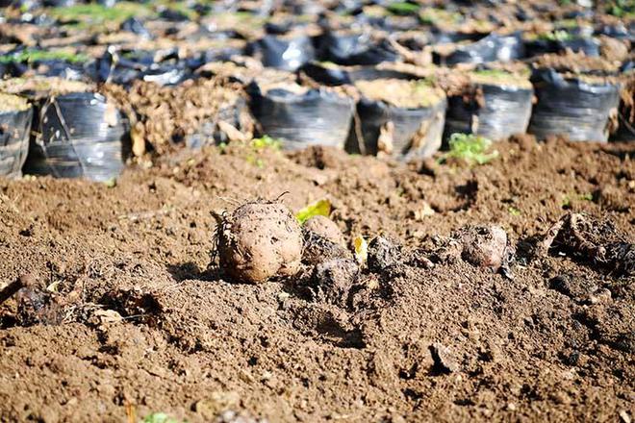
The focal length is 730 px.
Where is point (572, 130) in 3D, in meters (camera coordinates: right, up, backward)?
(2.49, 0.79, -7.10)

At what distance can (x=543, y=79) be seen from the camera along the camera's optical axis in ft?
23.3

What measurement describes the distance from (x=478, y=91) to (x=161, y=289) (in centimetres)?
408

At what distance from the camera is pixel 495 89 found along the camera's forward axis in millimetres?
6855

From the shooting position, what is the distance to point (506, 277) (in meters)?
4.26

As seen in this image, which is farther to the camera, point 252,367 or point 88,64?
point 88,64

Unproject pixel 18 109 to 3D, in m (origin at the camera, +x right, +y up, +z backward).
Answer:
(-2.29, 0.79, -5.57)

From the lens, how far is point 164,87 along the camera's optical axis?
6340 mm

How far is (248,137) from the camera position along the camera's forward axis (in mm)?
6375

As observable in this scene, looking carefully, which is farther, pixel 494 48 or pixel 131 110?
pixel 494 48

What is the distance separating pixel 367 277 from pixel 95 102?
2973mm

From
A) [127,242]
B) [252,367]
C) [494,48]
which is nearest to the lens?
[252,367]

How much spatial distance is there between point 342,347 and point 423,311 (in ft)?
1.61

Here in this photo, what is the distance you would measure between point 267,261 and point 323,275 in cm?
32

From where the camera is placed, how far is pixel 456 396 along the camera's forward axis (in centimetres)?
340

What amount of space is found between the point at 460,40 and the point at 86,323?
252 inches

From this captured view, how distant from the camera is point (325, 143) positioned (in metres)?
6.59

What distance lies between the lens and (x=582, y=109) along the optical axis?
7.02 meters

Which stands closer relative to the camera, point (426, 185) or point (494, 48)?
point (426, 185)

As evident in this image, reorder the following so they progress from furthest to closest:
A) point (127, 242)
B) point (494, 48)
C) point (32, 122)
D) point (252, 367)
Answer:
point (494, 48)
point (32, 122)
point (127, 242)
point (252, 367)

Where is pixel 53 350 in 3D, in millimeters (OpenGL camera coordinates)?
(-1269, -668, -3494)

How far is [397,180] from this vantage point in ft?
20.2

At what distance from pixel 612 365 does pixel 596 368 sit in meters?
0.09
